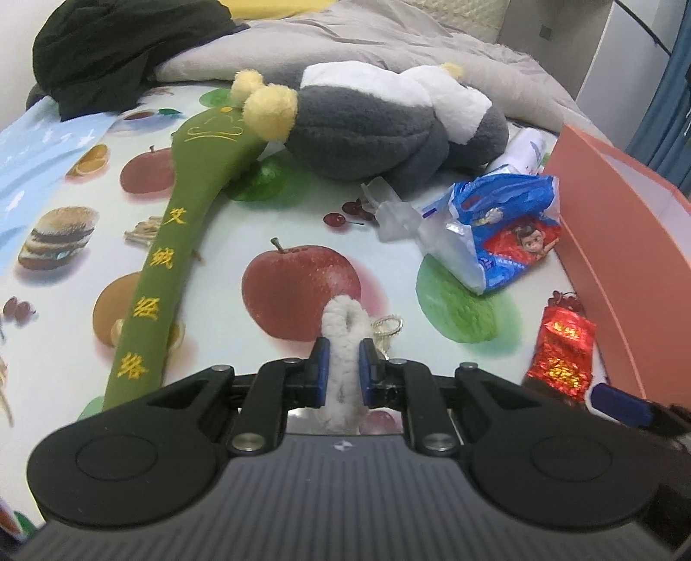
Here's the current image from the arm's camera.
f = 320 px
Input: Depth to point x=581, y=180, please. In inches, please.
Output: 10.7 inches
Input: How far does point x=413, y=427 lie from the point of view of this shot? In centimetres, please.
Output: 6.6 centimetres
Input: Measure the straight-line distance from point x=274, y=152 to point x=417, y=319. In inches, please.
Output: 9.6 inches
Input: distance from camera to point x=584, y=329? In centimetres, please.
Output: 19.7 centimetres
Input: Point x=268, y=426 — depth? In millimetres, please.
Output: 66 millimetres
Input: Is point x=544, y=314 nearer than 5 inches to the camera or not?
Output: No
